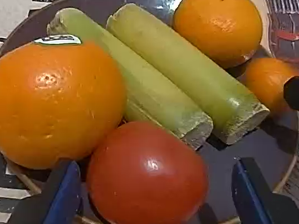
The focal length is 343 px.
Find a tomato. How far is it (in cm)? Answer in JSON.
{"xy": [147, 176], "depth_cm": 12.2}
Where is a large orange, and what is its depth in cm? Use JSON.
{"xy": [54, 104], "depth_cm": 12.6}
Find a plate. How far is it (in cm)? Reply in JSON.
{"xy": [286, 165], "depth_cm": 18.2}
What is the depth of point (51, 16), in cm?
23.5
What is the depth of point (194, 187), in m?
0.127
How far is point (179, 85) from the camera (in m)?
0.195
